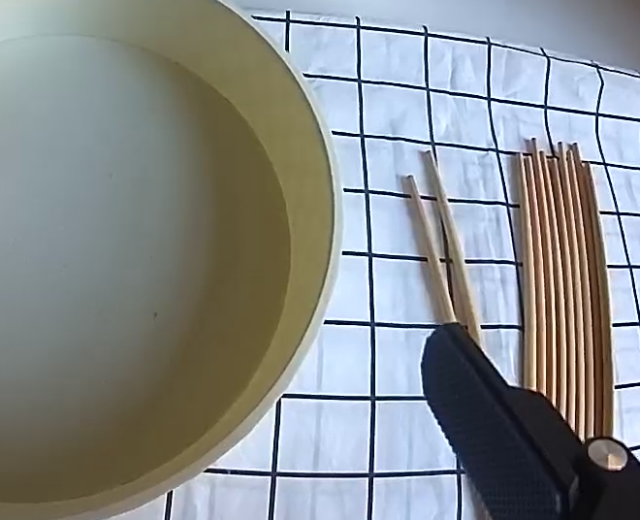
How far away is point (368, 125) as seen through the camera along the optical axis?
1.164 feet

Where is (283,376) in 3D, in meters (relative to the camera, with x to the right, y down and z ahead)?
(-0.012, 0.041, 0.207)

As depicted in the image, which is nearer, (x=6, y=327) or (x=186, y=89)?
(x=6, y=327)

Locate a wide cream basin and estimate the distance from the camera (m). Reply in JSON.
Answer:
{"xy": [32, 227], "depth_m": 0.262}

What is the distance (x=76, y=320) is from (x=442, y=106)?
0.843ft

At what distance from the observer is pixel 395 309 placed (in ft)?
1.025

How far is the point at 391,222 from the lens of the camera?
33.2 centimetres

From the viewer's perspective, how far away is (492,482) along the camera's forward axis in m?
0.092

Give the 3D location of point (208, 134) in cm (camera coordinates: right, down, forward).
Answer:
(-5.8, -6.6, 30.3)

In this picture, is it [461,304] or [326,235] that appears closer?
[326,235]

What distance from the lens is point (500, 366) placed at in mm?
312

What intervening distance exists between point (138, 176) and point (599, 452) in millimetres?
255

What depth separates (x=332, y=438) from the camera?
0.279 m

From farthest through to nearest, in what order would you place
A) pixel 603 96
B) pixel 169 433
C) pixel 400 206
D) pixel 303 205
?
1. pixel 603 96
2. pixel 400 206
3. pixel 303 205
4. pixel 169 433

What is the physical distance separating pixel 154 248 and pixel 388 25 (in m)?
0.217

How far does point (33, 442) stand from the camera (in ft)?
0.738

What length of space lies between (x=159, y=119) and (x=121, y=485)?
0.186 meters

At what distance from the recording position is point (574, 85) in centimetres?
38.7
